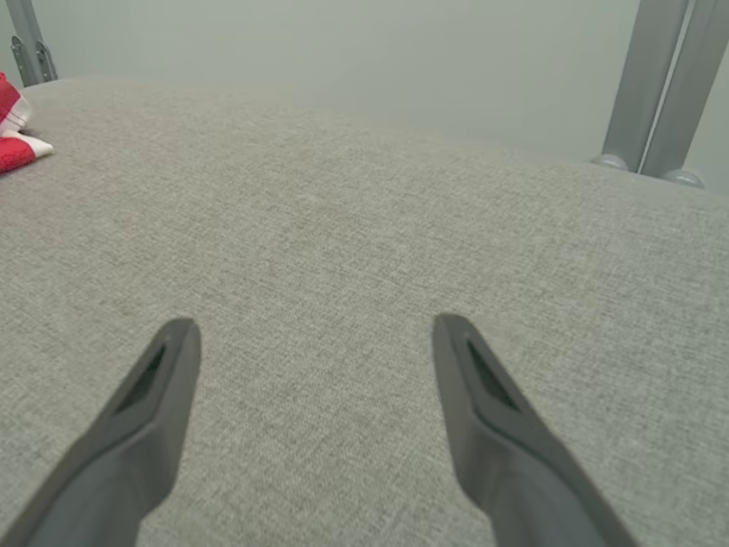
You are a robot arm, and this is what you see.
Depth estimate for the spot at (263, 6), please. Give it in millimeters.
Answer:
710 millimeters.
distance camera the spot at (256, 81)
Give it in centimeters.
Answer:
77.7 centimeters.
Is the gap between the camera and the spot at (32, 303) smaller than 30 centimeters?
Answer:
Yes.
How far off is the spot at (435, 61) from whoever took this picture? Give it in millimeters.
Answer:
635 millimeters.
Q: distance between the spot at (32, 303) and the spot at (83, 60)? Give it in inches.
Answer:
36.2 inches.
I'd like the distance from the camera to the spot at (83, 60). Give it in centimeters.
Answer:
95.8 centimeters.
